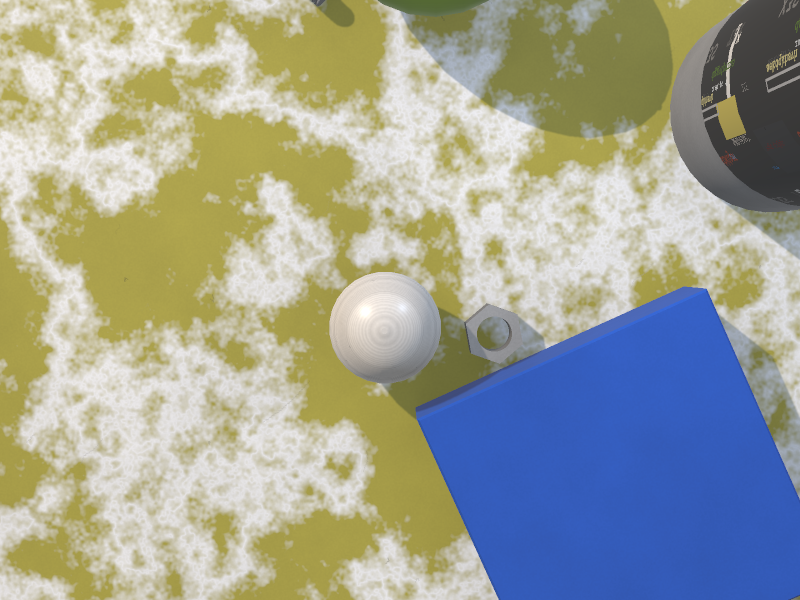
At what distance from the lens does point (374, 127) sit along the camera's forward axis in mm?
391

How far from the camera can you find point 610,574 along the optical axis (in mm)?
366

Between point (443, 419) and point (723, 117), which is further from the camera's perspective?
point (443, 419)

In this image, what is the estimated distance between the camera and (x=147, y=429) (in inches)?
15.56

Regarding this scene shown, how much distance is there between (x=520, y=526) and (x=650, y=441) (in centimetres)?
5.4

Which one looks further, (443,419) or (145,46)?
(145,46)

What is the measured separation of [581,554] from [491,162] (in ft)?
0.48

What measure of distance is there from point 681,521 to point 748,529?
0.02 meters

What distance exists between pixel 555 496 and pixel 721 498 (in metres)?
0.06

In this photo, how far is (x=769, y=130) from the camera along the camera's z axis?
0.30 metres

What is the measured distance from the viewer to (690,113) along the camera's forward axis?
36.5 cm

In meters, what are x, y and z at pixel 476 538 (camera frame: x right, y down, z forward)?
(0.027, 0.083, 0.366)

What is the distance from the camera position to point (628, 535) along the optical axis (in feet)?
1.20

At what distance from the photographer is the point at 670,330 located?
1.192 ft

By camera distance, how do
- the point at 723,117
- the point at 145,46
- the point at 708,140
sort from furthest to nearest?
the point at 145,46 → the point at 708,140 → the point at 723,117

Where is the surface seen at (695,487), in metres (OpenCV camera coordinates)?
(0.103, 0.065, 0.365)

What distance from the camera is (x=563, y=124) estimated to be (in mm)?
391
